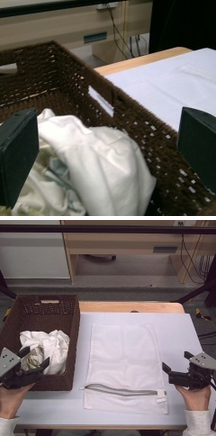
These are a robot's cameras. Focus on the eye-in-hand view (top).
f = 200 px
What is the distance between the camera and the surface at (103, 123)?
A) 11.4 inches
B) 6.3 inches
C) 3.5 inches
D) 1.9 inches
A
What distance separates the garment at (95, 162) from the surface at (154, 149)?
A) 2.7 inches
B) 1.5 inches
A
How far is the surface at (114, 55) from me, looking through this camera?
A) 38.5 inches
B) 132.7 inches
C) 20.8 inches
D) 71.5 inches
D
Distance from the surface at (155, 162) to the surface at (67, 126)?
A) 3.9 inches
B) 6.3 inches
A
How far does the garment at (95, 162) lie from the point of view of this shot?
A) 10.5 inches
B) 6.7 inches
B
which is nearer, the surface at (161, 27) or the surface at (154, 149)
A) the surface at (154, 149)
B) the surface at (161, 27)
A
When you look at this photo, can you tell me which of the two, the surface at (186, 95) or the surface at (155, 162), is positioned farther away from the camera that took it?
A) the surface at (186, 95)
B) the surface at (155, 162)
A
how far between the surface at (186, 95) and the surface at (103, 123)
A) 9.3 inches
B) 4.8 inches
A
